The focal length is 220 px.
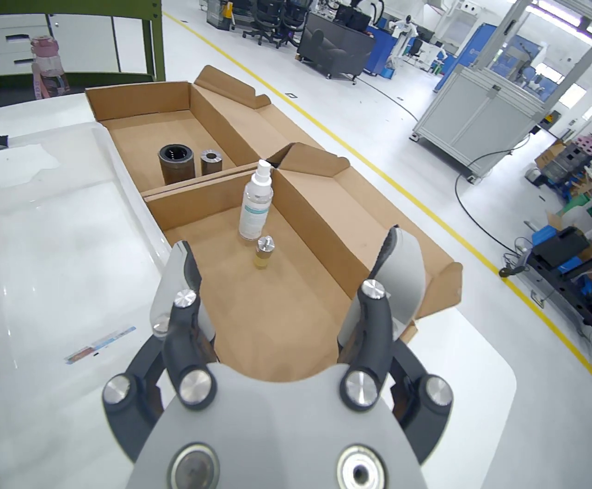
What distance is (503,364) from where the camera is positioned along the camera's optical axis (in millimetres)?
354

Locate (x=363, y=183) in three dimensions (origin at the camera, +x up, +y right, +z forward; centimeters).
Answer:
(12.9, 17.8, 53.8)

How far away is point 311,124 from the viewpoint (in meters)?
2.059

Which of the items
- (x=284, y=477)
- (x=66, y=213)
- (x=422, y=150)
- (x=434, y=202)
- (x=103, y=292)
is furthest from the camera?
(x=422, y=150)

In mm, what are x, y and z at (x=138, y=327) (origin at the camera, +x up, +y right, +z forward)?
(-111, -184, 262)

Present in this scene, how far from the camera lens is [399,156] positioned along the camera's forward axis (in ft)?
7.343

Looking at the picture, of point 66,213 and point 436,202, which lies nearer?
point 66,213

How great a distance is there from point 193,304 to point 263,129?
54.6 cm

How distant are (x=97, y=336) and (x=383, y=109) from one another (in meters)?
3.800

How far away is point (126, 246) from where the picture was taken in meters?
0.314

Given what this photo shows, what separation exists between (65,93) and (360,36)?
368.9cm

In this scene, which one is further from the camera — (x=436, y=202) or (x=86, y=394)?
(x=436, y=202)

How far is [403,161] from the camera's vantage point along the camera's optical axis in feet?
7.199

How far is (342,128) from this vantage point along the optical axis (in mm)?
2236

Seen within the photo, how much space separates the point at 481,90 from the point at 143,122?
118.21 inches

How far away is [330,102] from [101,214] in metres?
2.891

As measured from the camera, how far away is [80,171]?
329 millimetres

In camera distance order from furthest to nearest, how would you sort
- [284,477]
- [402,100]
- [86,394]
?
[402,100]
[86,394]
[284,477]

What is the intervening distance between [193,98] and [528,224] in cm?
319.4

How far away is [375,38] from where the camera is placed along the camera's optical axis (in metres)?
3.497

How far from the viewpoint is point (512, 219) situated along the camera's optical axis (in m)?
2.142

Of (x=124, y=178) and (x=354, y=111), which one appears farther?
(x=354, y=111)

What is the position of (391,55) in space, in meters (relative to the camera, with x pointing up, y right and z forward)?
(3.769, 2.126, 4.375)
